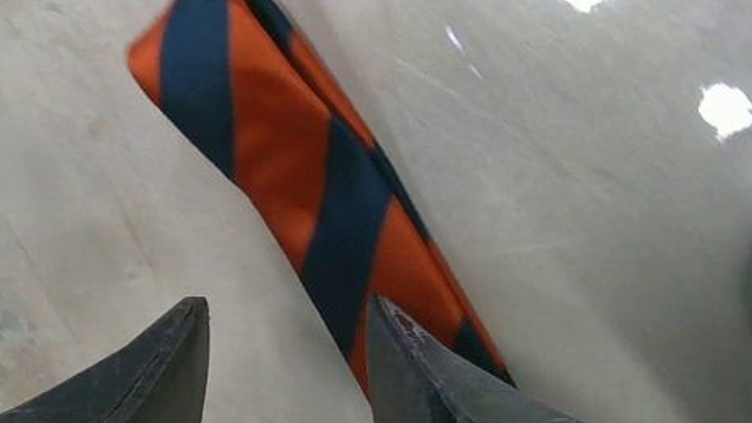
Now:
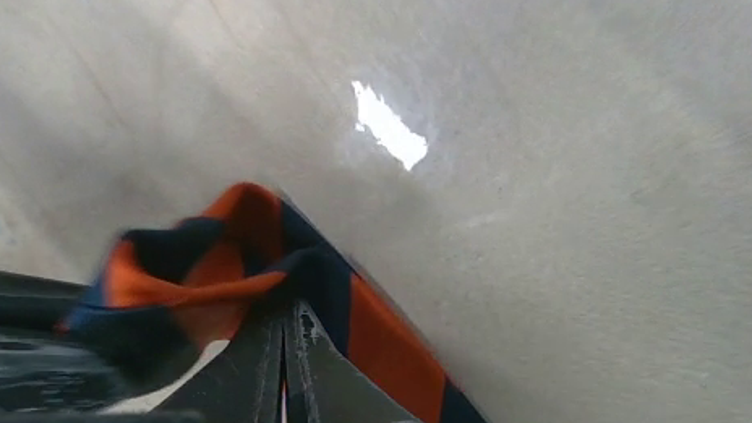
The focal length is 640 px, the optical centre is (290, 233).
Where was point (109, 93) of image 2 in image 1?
[140, 236]
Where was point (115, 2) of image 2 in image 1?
[156, 162]
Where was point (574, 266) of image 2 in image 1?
out of view
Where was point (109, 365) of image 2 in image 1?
moved
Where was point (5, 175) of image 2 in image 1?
[32, 283]
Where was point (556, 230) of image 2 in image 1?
out of view
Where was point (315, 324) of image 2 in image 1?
on the gripper
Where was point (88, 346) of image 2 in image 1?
moved
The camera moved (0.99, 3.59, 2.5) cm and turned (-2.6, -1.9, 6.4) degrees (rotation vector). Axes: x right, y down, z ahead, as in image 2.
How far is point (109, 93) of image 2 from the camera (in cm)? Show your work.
In image 1: (140, 236)
Lens distortion: small
With the camera's turn undone = (140, 236) rotated by (2.6, 1.9, -6.4) degrees = (162, 222)
Disparity in y = 222 - 93 = 129 px
Pixels from centre = 222 - 233 = -11 px
Depth = (focal length * move down - pixels from centre * move ahead) / disparity = (640 * 3.59 - (-11) * 2.5) / 129 = (2297.6 - (-27.5)) / 129 = 2325.1 / 129 = 18.0 cm
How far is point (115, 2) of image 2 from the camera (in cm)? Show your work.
In image 1: (156, 162)
Lens distortion: small
With the camera's turn undone = (156, 162) rotated by (2.6, 1.9, -6.4) degrees = (169, 147)
Disparity in y = 147 - 2 = 145 px
Pixels from centre = 147 - 233 = -86 px
Depth = (focal length * move down - pixels from centre * move ahead) / disparity = (640 * 3.59 - (-86) * 2.5) / 145 = (2297.6 - (-215)) / 145 = 2512.6 / 145 = 17.3 cm
